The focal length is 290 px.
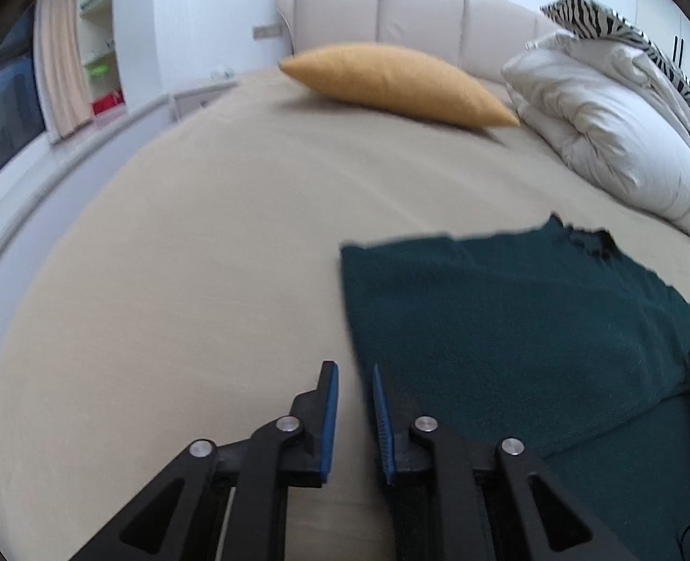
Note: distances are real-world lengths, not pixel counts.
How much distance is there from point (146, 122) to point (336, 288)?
4.934 ft

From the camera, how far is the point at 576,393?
4.75 inches

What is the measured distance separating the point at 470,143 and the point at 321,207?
11.75 inches

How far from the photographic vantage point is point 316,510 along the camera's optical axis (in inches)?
3.80

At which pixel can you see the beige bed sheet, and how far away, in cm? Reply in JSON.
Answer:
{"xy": [187, 274], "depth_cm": 18.7}

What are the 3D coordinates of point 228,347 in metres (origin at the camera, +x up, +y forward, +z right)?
(-0.037, 0.151, -0.066)

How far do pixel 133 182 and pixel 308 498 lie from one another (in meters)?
0.41

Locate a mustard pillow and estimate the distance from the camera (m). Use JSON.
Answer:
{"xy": [399, 83], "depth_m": 0.374}

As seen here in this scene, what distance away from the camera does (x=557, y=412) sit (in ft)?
0.38

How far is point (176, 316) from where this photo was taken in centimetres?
16.3

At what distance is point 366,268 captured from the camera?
7.24 inches

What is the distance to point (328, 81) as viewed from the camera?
383mm

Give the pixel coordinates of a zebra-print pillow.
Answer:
(633, 29)

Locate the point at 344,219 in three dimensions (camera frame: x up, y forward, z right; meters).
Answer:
(0.049, 0.229, -0.001)

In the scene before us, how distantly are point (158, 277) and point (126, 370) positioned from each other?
0.08 meters

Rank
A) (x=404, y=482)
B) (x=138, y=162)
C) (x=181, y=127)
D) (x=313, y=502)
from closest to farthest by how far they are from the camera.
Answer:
1. (x=404, y=482)
2. (x=313, y=502)
3. (x=138, y=162)
4. (x=181, y=127)

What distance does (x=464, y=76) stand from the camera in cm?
39.1

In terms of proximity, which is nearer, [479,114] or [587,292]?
[587,292]

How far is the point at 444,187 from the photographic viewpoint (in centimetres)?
27.4

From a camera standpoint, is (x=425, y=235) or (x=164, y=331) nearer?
(x=164, y=331)

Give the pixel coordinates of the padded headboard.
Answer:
[423, 11]

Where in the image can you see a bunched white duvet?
[610, 133]
